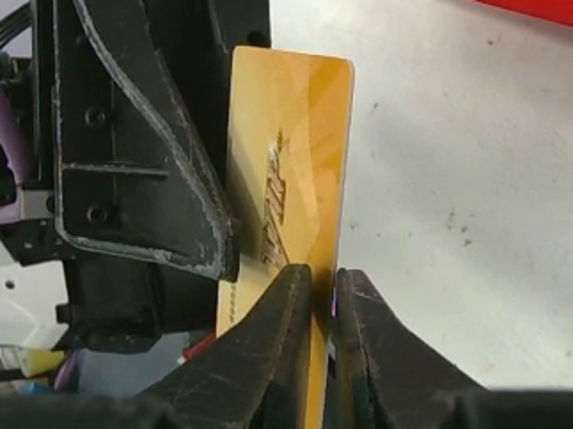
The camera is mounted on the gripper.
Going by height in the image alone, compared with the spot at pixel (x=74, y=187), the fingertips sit lower.
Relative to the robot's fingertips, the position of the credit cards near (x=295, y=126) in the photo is higher.
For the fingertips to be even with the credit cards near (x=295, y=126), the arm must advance 2.6 centimeters.
